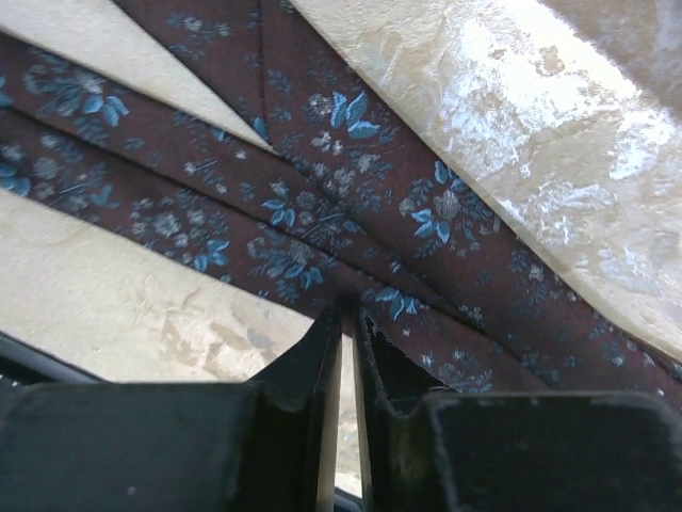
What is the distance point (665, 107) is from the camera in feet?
0.37

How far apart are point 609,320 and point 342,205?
0.11 m

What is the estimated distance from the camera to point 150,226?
14.1cm

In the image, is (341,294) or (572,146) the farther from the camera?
(341,294)

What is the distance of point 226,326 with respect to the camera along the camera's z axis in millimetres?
174

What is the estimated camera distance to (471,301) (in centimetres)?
14.7

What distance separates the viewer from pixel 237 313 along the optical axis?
0.556 feet

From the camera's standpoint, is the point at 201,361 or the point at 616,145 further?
the point at 201,361

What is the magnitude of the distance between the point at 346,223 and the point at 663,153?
9.5cm

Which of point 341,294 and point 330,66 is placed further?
point 341,294

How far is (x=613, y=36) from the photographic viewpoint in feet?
0.35

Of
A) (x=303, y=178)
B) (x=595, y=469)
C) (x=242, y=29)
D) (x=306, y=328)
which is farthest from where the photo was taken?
(x=306, y=328)

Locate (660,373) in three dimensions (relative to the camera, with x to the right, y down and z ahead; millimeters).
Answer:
(116, 42, 155)

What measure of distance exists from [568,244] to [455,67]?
6.8 cm

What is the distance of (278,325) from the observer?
0.559ft

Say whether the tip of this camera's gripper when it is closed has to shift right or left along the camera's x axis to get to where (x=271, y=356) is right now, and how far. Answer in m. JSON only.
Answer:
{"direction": "left", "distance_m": 0.032}

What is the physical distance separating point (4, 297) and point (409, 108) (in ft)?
0.61

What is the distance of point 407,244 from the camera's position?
13.8cm

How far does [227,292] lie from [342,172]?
2.77 inches

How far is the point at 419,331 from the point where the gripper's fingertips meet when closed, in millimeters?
30

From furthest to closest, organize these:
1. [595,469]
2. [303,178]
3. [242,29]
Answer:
1. [303,178]
2. [242,29]
3. [595,469]

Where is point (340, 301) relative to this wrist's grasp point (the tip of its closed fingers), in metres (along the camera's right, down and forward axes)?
(-0.002, -0.004, 0.004)

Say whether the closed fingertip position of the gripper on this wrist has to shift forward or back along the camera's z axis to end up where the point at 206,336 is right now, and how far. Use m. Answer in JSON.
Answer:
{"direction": "forward", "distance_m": 0.029}

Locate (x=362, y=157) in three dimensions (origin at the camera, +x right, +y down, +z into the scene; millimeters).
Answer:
(4, -31, 126)

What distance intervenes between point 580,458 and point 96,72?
0.491ft

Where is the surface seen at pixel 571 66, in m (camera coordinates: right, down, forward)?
(0.059, -0.052, 0.110)

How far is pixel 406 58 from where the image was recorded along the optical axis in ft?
0.37
